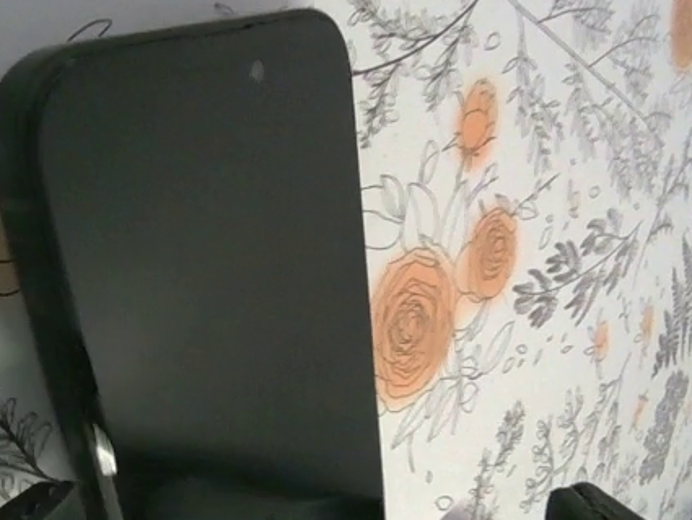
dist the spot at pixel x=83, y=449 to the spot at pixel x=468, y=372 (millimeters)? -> 125 mm
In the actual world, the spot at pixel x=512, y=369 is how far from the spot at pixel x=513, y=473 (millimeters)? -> 40 mm
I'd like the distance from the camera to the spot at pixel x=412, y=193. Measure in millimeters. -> 169 mm
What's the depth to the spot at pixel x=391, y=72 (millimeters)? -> 155 mm
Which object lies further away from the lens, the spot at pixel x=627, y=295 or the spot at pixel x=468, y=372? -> the spot at pixel x=627, y=295
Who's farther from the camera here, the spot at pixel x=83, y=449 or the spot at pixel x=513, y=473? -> the spot at pixel x=513, y=473
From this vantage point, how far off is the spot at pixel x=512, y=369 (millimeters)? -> 227 mm
